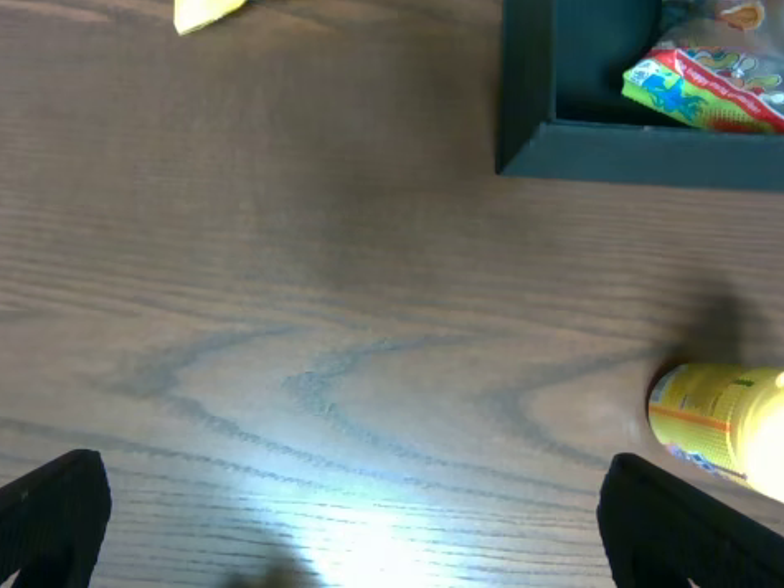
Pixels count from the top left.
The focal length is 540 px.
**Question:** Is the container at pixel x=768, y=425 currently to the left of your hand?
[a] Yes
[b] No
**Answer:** [b]

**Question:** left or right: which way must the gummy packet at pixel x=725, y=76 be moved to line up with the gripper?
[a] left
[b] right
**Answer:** [a]

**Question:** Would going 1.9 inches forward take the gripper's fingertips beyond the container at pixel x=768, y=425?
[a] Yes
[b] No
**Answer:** [b]

